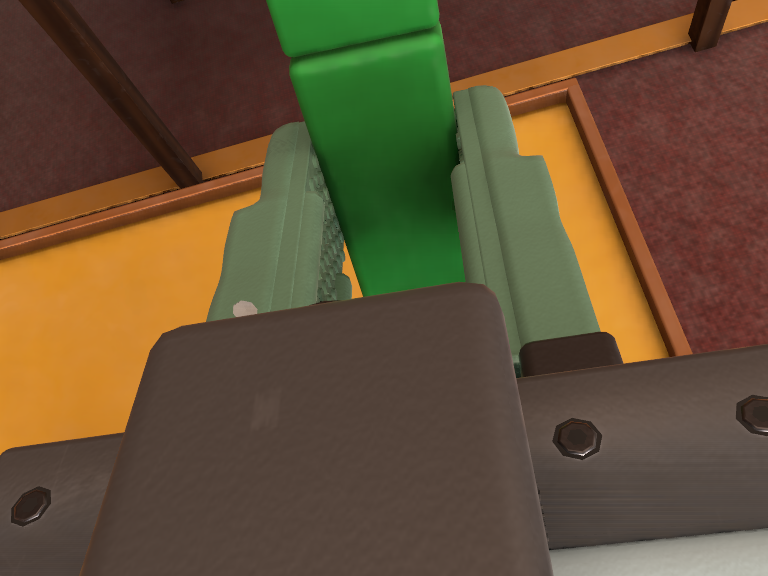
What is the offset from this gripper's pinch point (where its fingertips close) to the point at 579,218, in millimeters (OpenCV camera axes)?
(133, -18, 312)

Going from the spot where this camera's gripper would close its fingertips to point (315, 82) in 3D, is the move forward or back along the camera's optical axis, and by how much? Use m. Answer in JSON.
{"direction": "back", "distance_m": 0.028}

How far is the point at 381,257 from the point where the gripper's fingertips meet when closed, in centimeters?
2.3

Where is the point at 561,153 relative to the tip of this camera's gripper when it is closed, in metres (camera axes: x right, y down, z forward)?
(0.127, -0.068, 0.335)

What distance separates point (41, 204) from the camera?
1.517 metres

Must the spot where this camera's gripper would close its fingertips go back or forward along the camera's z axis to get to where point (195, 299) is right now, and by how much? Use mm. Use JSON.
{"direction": "forward", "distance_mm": 344}

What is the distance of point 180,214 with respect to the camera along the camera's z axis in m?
0.534

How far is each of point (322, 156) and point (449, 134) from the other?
26mm

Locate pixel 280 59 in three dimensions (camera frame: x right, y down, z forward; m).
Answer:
(-0.242, -0.535, 1.574)

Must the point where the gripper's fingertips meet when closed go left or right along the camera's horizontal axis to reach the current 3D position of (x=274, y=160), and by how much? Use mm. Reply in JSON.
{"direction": "left", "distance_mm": 25}

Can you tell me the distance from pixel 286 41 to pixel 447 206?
4.9 centimetres

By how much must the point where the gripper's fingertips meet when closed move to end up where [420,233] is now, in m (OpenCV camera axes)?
(0.006, 0.018, -0.002)

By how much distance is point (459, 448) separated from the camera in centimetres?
4.5

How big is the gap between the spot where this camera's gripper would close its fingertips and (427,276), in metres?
0.029

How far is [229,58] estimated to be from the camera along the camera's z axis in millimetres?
1607

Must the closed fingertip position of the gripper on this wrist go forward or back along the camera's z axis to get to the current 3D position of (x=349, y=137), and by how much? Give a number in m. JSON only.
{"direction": "back", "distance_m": 0.020}

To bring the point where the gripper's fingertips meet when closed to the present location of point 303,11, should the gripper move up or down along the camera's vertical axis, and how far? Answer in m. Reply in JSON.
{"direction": "up", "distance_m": 0.019}

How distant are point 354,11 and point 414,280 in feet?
0.216

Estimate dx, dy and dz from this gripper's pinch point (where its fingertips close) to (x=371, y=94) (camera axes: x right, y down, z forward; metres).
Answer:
(-0.005, -0.007, -0.026)

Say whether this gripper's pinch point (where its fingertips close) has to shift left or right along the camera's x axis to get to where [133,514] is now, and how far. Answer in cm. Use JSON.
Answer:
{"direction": "left", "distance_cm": 2.0}
